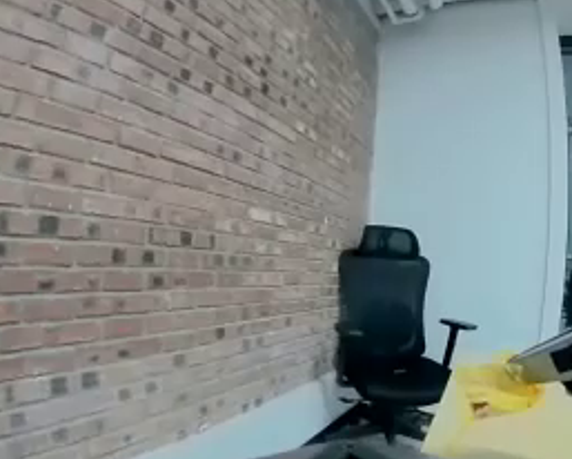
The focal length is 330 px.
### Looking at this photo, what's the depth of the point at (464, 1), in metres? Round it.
1.9 metres.

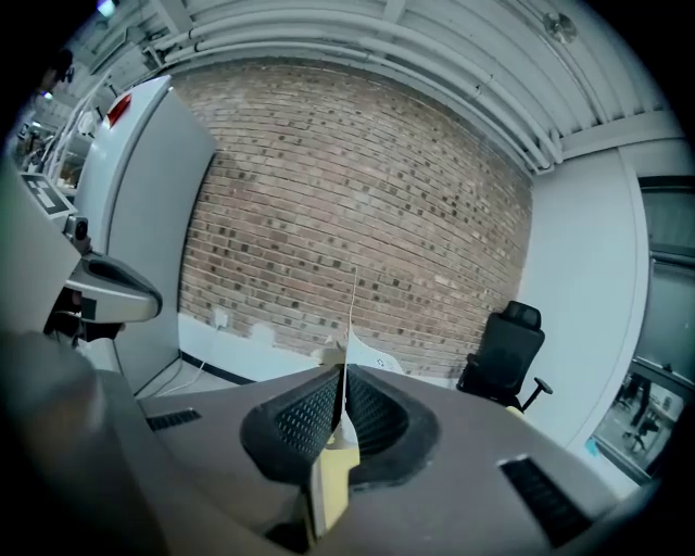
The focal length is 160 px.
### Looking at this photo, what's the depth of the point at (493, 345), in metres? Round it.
1.0 metres.

